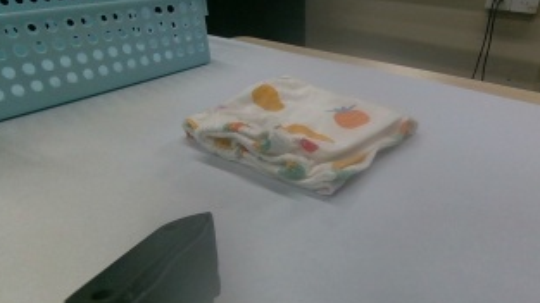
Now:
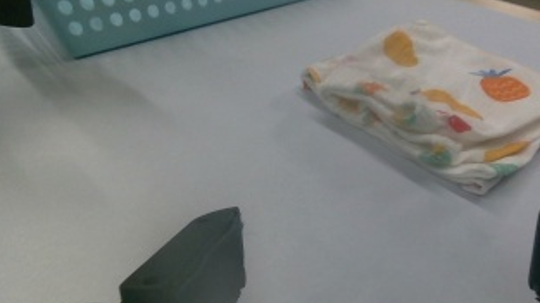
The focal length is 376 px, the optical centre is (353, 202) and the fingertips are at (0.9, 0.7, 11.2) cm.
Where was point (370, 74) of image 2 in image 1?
[237, 117]
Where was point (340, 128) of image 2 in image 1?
[219, 163]
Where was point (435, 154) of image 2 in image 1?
[289, 167]
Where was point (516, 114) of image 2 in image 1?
[358, 135]
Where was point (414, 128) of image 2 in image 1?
[272, 151]
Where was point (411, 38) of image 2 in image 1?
[276, 89]
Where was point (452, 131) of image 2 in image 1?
[305, 151]
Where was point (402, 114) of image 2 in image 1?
[260, 141]
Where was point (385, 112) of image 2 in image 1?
[248, 142]
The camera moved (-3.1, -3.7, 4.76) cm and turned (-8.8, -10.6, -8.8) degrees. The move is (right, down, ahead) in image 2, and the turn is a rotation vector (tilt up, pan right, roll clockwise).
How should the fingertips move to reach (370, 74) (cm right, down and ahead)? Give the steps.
Same point in image 1: (237, 117)
Lens distortion: small
Corrected for the turn = (237, 117) rotated by (8.8, 10.6, 8.8) degrees = (325, 46)
Parallax in x = 325 - 370 = -45 px
Pixels from centre = 325 - 353 = -28 px
Depth = (focal length * move right - pixels from centre * move ahead) / parallax = (376 * (-3.1) - (-28) * 4.76) / (-45) = (-1165.6 - (-133.28)) / (-45) = -1032.32 / (-45) = 22.9 cm
Right of the camera = (x - centre x) * depth / focal length = (370 - 353) * 22.9 / 376 = 1.0 cm
Down from the camera = (y - centre y) * depth / focal length = (74 - 202) * 22.9 / 376 = -7.8 cm
From the fingertips = (right, down, depth) - fingertips = (1.0, -7.8, 22.9) - (0.9, 0.7, 11.2) = (0.1, -8.5, 11.7) cm
If I closed now, would that point be between the fingertips? no
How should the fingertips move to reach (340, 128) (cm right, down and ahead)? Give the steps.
Same point in image 1: (219, 163)
Lens distortion: small
Corrected for the turn = (219, 163) rotated by (8.8, 10.6, 8.8) degrees = (302, 92)
Parallax in x = 302 - 340 = -38 px
Pixels from centre = 302 - 353 = -51 px
Depth = (focal length * move right - pixels from centre * move ahead) / parallax = (376 * (-3.1) - (-51) * 4.76) / (-38) = (-1165.6 - (-242.76)) / (-38) = -922.84 / (-38) = 24.3 cm
Right of the camera = (x - centre x) * depth / focal length = (340 - 353) * 24.3 / 376 = -0.8 cm
Down from the camera = (y - centre y) * depth / focal length = (128 - 202) * 24.3 / 376 = -4.8 cm
From the fingertips = (right, down, depth) - fingertips = (-0.8, -4.8, 24.3) - (0.9, 0.7, 11.2) = (-1.7, -5.5, 13.1) cm
If I closed now, would that point be between the fingertips? no
